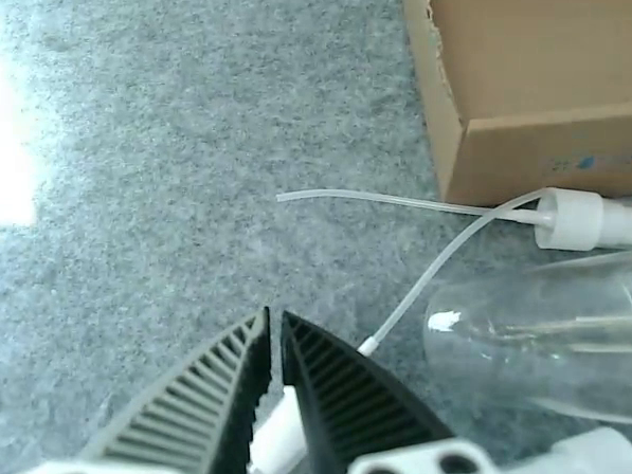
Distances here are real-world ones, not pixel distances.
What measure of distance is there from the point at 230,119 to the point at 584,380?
166mm

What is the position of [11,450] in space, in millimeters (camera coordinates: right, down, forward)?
(-107, 75, 167)

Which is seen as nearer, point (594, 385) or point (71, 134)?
point (594, 385)

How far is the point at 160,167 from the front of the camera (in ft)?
0.670

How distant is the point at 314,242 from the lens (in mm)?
182

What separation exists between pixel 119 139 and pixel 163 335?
93 mm

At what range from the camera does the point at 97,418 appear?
6.60 inches

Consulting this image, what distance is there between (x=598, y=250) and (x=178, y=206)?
158 mm

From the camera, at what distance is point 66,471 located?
0.070 metres

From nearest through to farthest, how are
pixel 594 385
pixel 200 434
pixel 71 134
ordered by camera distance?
pixel 200 434 < pixel 594 385 < pixel 71 134

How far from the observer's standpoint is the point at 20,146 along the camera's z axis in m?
0.218

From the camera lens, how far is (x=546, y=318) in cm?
15.9

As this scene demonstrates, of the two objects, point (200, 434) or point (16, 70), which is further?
point (16, 70)

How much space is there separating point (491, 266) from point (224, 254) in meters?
0.099

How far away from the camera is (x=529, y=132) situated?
140 millimetres

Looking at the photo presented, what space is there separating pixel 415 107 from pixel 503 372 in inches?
4.31

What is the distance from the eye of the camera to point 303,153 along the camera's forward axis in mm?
197

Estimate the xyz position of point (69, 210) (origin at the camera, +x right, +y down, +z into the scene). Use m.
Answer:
(-0.103, -0.011, 0.202)

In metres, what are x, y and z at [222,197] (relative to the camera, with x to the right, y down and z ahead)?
(-0.038, -0.016, 0.194)

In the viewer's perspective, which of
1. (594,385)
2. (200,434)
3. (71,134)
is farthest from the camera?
(71,134)

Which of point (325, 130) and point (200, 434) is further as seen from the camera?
point (325, 130)

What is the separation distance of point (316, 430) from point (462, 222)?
0.110m

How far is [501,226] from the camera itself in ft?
0.571
